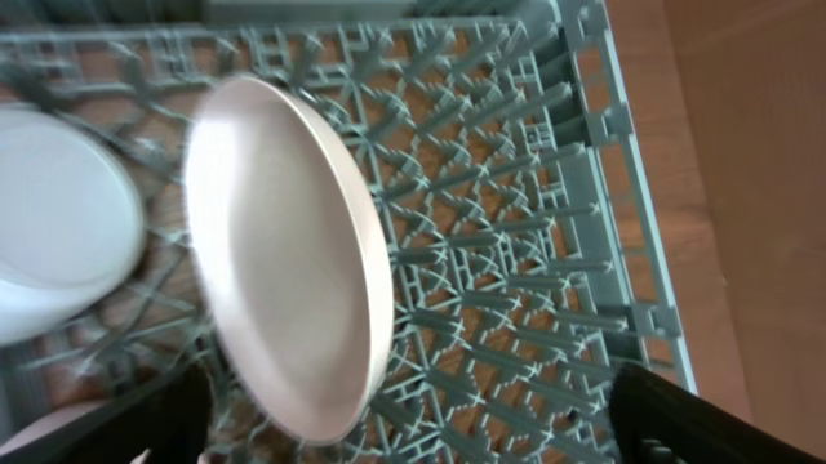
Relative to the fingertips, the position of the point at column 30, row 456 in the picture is lower.
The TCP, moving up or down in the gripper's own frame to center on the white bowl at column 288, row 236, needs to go 1.0 in down.
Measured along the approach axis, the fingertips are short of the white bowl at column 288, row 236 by 5.1 in.
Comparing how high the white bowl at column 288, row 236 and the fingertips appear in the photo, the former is higher.
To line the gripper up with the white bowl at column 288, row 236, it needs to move 2.6 in to the left.
